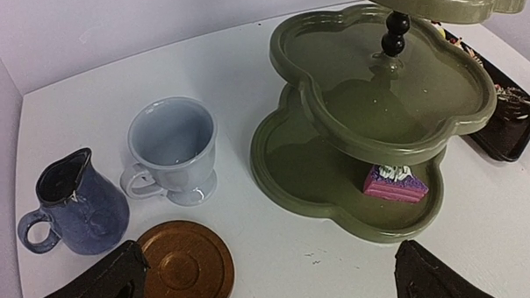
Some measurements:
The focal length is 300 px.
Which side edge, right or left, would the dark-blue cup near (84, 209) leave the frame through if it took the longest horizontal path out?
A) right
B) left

A

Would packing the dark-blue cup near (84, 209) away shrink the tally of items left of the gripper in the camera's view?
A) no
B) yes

B

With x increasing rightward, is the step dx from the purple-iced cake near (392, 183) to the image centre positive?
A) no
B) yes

A

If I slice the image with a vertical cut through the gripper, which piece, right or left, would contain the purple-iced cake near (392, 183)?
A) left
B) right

B

